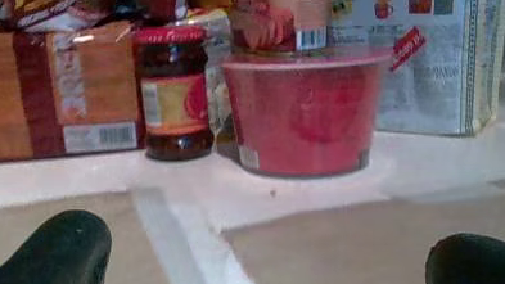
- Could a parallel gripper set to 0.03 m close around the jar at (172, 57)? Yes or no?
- no
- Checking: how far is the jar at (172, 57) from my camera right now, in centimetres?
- 41.3 cm
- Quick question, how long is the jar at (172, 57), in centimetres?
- 10.6 cm
